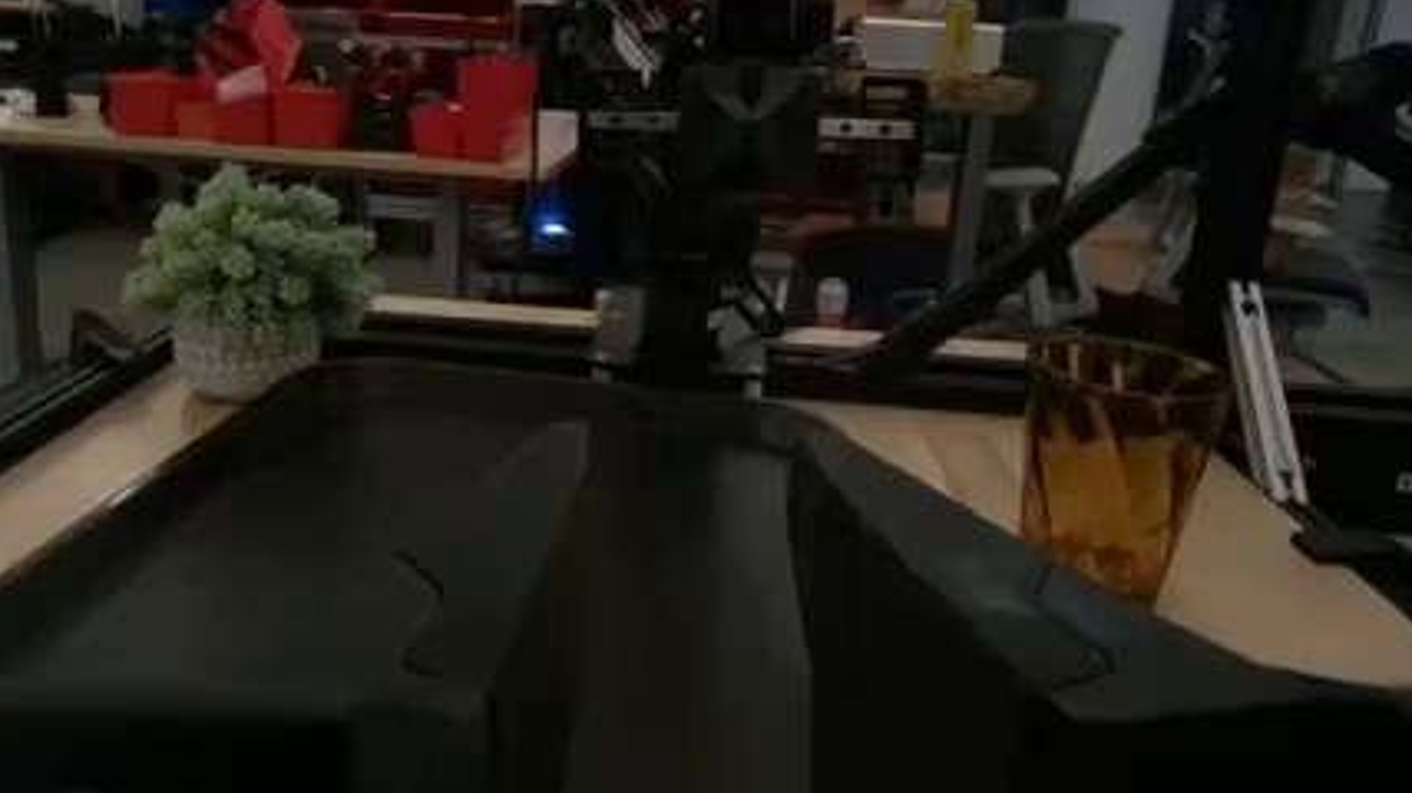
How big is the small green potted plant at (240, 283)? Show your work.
Actual size: about 13.1 cm
Edge pixels: (175, 331), (338, 212)
Apparent size = sqrt((338 - 175)^2 + (331 - 212)^2) = 202 px
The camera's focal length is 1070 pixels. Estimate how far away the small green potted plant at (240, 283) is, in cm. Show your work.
Depth = focal length * actual size / apparent size = 1070 * 13.1 / 202 = 69.4 cm
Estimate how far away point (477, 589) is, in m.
0.070
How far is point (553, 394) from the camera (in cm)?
74.7
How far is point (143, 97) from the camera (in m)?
2.549
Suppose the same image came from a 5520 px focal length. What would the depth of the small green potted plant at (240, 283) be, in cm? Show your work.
Depth = focal length * actual size / apparent size = 5520 * 13.1 / 202 = 358.0 cm
